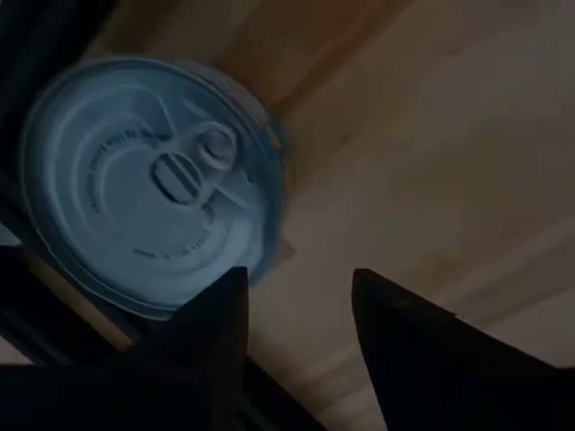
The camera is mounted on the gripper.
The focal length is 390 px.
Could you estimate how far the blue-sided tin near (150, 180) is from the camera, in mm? 119
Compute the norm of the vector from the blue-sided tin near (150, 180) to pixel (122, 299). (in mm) 49
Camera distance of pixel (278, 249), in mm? 151
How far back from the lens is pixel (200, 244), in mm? 124
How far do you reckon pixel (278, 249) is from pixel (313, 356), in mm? 53
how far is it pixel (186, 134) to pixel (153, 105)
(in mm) 12
